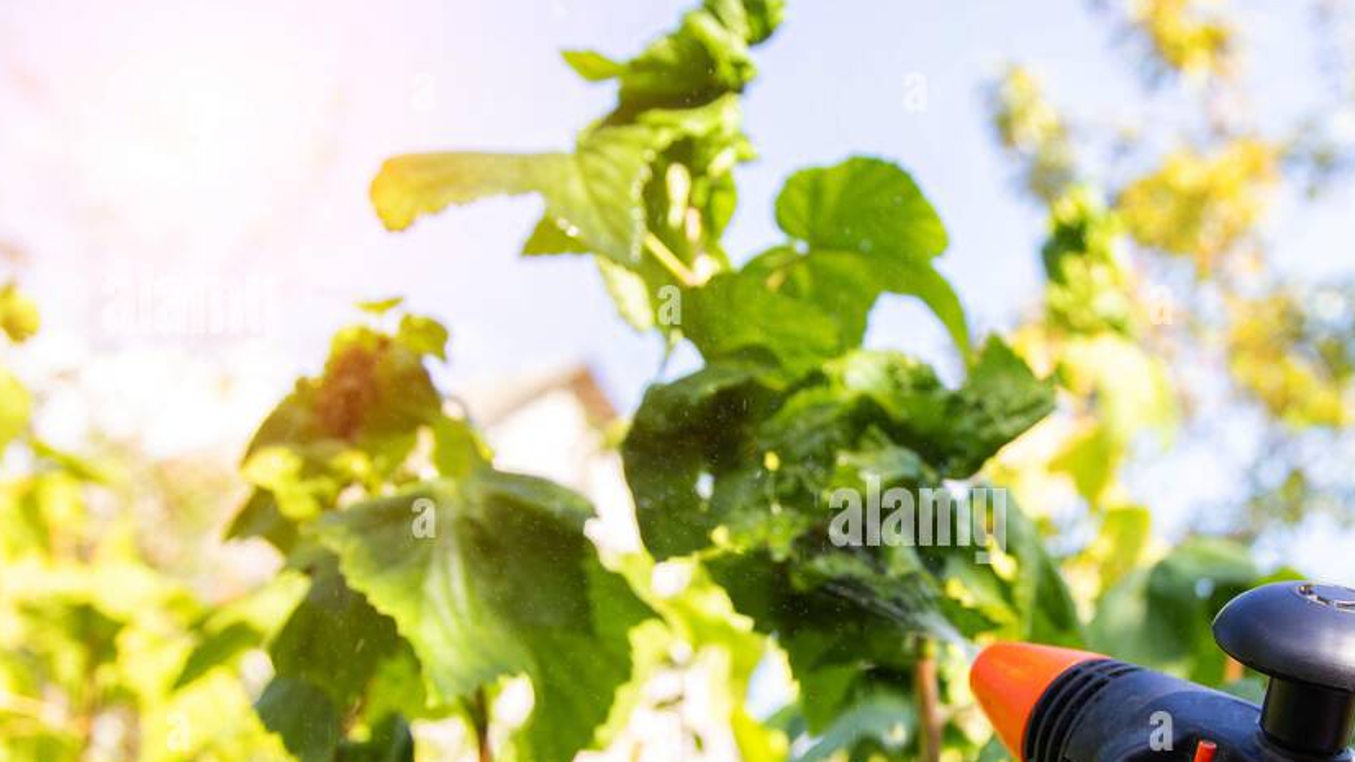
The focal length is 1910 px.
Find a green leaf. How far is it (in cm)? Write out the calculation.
Location: (498, 597)
Endpoints: (362, 502), (613, 690)
Apparent size = √((613 − 362)² + (690 − 502)²) = 314 px
Actual size ≈ 9.5 cm
Depth = focal length × actual size ÷ apparent size = 1910 × 9.5 ÷ 314 = 57.8 cm
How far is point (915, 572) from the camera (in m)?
0.544
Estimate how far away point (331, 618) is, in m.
0.580
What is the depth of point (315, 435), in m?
0.639
